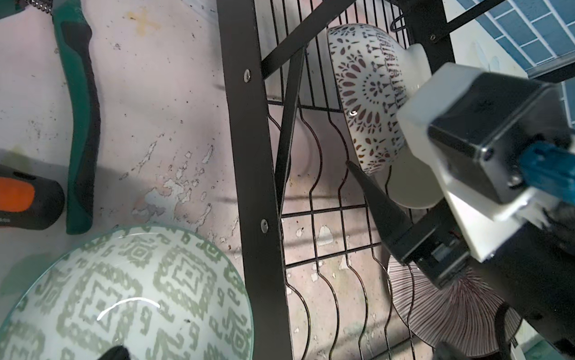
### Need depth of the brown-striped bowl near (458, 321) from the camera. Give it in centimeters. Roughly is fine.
31

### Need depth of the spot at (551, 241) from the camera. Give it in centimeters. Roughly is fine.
15

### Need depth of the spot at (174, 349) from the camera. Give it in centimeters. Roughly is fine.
19

